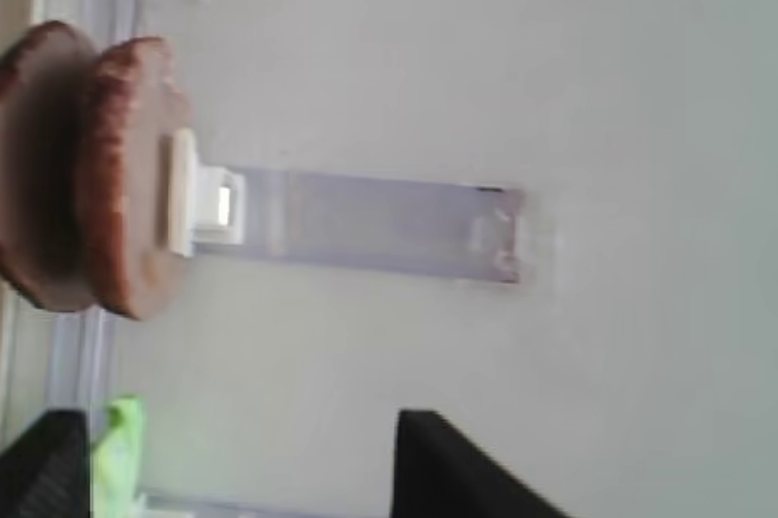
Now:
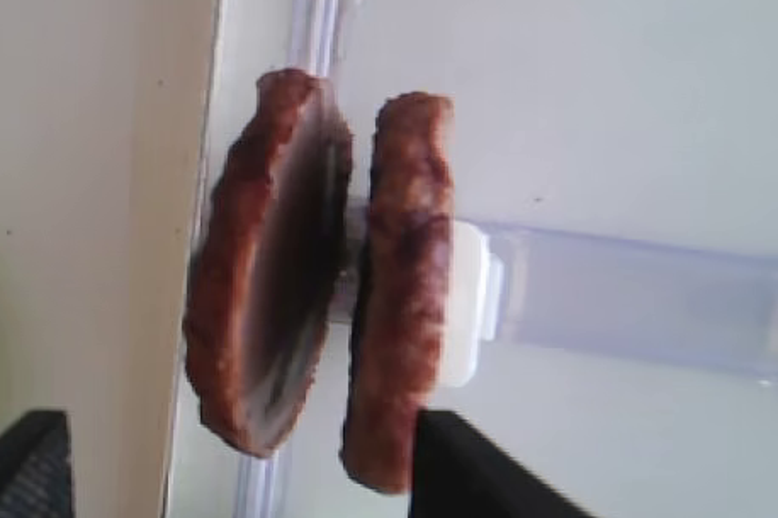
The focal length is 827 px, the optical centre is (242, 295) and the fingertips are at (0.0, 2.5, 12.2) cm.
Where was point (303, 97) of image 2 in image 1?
[51, 28]
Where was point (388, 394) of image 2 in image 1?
[92, 204]
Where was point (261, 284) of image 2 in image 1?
[11, 143]
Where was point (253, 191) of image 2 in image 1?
[2, 74]
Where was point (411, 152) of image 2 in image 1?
[113, 51]
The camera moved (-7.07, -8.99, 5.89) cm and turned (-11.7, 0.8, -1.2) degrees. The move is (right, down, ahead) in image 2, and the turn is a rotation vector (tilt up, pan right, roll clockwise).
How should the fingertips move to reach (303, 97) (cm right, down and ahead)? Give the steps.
Match in image 1: (51, 28)
Lens distortion: small
Corrected for the turn = (51, 28) rotated by (11.7, -0.8, 1.2) degrees = (28, -181)
Parallax in y = -181 − 97 = -278 px
Pixels from centre = -181 − 295 = -476 px
Depth = (focal length × move down − pixels from centre × move ahead) / parallax = (827 × (-8.99) − (-476) × 5.89) / (-278) = (-7434.73 − (-2803.64)) / (-278) = -4631.09 / (-278) = 16.7 cm
Right of the camera = (x − centre x) × depth / focal length = (303 − 242) × 16.7 / 827 = 1.2 cm
Down from the camera = (y − centre y) × depth / focal length = (97 − 295) × 16.7 / 827 = -4.0 cm
Offset = (right, down, depth) − fingertips = (1.2, -4.0, 16.7) − (0.0, 2.5, 12.2) = (1.2, -6.5, 4.5) cm
Between the fingers? no
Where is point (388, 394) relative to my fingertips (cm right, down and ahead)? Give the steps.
Match in image 1: (92, 204)
Lens distortion: small
Corrected for the turn = (92, 204) rotated by (11.7, -0.8, 1.2) degrees = (77, 23)
Parallax in y = 23 − 394 = -371 px
Pixels from centre = 23 − 295 = -272 px
Depth = (focal length × move down − pixels from centre × move ahead) / parallax = (827 × (-8.99) − (-272) × 5.89) / (-371) = (-7434.73 − (-1602.08)) / (-371) = -5832.65 / (-371) = 15.7 cm
Right of the camera = (x − centre x) × depth / focal length = (388 − 242) × 15.7 / 827 = 2.8 cm
Down from the camera = (y − centre y) × depth / focal length = (394 − 295) × 15.7 / 827 = 1.9 cm
Offset = (right, down, depth) − fingertips = (2.8, 1.9, 15.7) − (0.0, 2.5, 12.2) = (2.8, -0.6, 3.5) cm
Between the fingers? no
